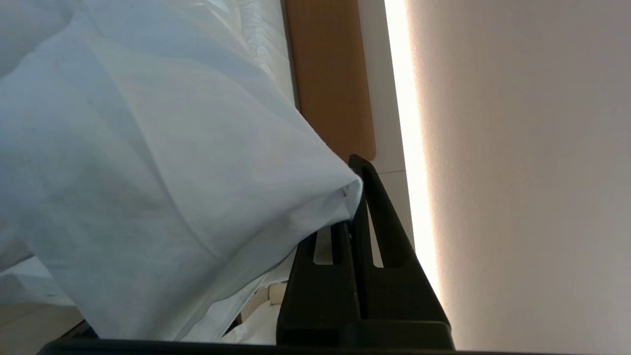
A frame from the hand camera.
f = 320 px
the headboard near (330, 74) z-depth (m) = 1.31
depth of the spot at pixel (313, 28) (m) = 1.32
Euclidean the headboard near (330, 74)–the spot at pixel (453, 226) (m) = 0.79
the spot at pixel (474, 36) depth estimate (m) = 1.23
the spot at pixel (451, 16) depth (from camera) (m) = 1.25
depth reading for the spot at pixel (613, 181) (m) = 1.14
